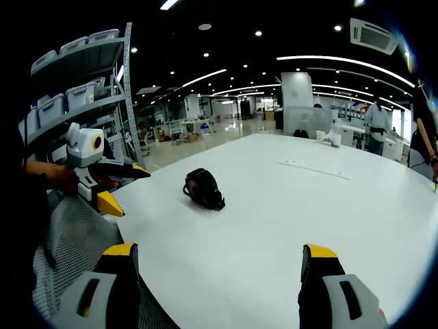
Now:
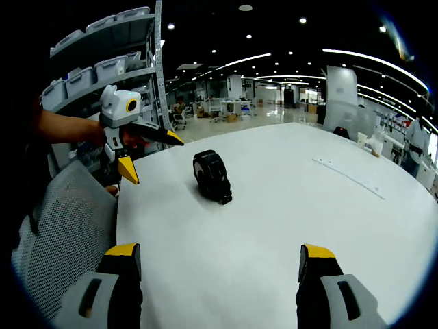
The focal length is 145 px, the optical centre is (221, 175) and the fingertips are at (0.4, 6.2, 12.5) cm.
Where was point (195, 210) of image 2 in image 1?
[194, 220]
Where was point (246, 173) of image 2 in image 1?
[228, 184]
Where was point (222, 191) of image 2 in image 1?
[216, 200]
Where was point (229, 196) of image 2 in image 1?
[222, 202]
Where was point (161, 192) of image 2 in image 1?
[159, 211]
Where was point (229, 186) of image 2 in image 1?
[221, 195]
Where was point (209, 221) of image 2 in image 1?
[208, 228]
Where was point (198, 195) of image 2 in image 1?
[195, 207]
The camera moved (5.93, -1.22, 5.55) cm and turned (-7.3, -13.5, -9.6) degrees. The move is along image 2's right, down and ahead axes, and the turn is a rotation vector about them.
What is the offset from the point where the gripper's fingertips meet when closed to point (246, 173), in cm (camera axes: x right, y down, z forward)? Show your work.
Same point in image 1: (228, 184)
Lens distortion: small
With the camera's turn undone = (228, 184) rotated by (7.3, 13.5, 9.6) degrees = (263, 170)
Shift in x = 263 - 246 = 17 px
Pixels from centre = 263 - 221 = 42 px
Depth = (focal length * move right - pixels from centre * move ahead) / shift = (145 * 5.93 - 42 * 5.55) / 17 = (859.85 - 233.1) / 17 = 626.75 / 17 = 36.9 cm
Right of the camera ≈ 6.6 cm
Down from the camera ≈ -0.3 cm
From the fingertips = (right, down, depth) - fingertips = (6.6, -0.3, 36.9) - (0.4, 6.2, 12.5) = (6.2, -6.5, 24.4) cm
Between the fingers? no
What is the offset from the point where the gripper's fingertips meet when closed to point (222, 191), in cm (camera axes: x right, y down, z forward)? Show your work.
Same point in image 1: (216, 200)
Lens distortion: small
With the camera's turn undone = (216, 200) rotated by (7.3, 13.5, 9.6) degrees = (248, 183)
Shift in x = 248 - 222 = 26 px
Pixels from centre = 248 - 221 = 27 px
Depth = (focal length * move right - pixels from centre * move ahead) / shift = (145 * 5.93 - 27 * 5.55) / 26 = (859.85 - 149.85) / 26 = 710 / 26 = 27.3 cm
Right of the camera = (x - centre x) * depth / focal length = (222 - 221) * 27.3 / 145 = 0.2 cm
Down from the camera = (y - centre y) * depth / focal length = (191 - 175) * 27.3 / 145 = 3.0 cm
From the fingertips = (right, down, depth) - fingertips = (0.2, 3.0, 27.3) - (0.4, 6.2, 12.5) = (-0.2, -3.2, 14.8) cm
Between the fingers? no
